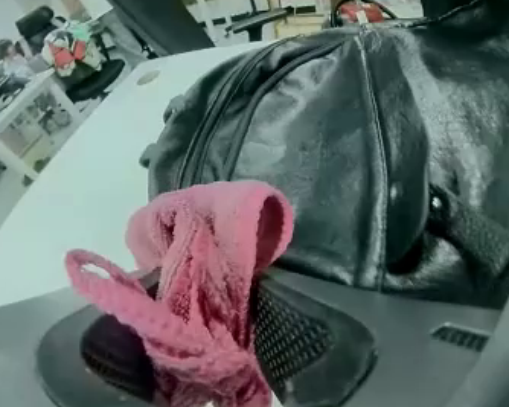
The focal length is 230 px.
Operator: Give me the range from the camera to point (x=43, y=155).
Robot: 164.8 cm
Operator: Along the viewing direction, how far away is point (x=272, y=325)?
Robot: 8.8 cm
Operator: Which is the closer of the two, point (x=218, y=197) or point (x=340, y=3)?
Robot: point (x=218, y=197)
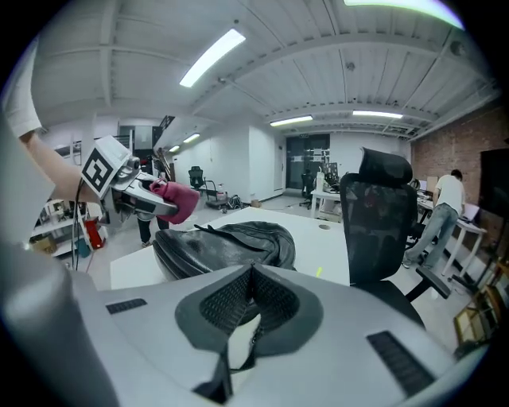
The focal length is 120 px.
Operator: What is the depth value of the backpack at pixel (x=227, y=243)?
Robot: 25.3 cm
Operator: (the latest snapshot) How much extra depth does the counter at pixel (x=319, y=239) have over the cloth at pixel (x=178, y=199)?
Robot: 21.7 cm
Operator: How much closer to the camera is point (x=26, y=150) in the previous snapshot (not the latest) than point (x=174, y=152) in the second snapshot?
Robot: 393.0 cm
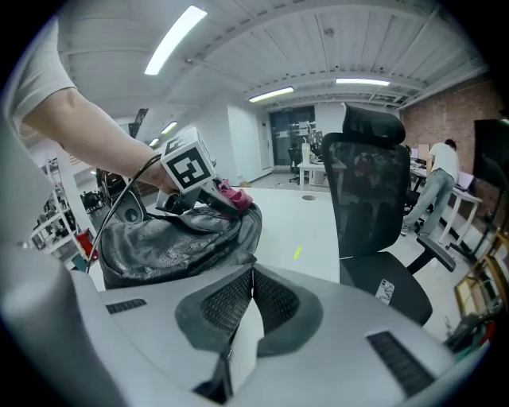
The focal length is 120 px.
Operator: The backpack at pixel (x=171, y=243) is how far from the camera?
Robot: 14.8 cm
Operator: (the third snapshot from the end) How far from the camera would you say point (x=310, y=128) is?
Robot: 18.6 cm
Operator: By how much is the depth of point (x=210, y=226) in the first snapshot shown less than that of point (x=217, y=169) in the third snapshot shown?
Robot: 343.1 cm
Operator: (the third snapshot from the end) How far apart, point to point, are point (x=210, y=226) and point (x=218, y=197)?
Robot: 1.2 cm
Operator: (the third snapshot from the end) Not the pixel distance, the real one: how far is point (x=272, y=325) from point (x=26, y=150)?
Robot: 259.0 cm
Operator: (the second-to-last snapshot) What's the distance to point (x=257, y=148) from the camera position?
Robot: 341.3 cm
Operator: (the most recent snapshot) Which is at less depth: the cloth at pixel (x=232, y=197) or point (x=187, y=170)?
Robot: point (x=187, y=170)
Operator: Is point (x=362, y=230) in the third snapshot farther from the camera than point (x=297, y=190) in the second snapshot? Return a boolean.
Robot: false
